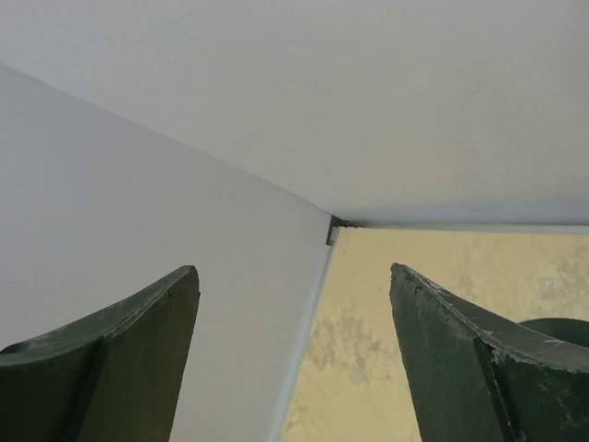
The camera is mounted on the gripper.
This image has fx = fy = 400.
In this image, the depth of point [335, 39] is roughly 0.287 m.
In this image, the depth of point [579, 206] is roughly 0.409 m.
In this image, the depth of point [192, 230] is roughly 0.644 m.
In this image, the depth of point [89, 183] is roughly 0.566 m.
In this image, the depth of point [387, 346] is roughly 0.566 m.
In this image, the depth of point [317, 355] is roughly 0.683 m.
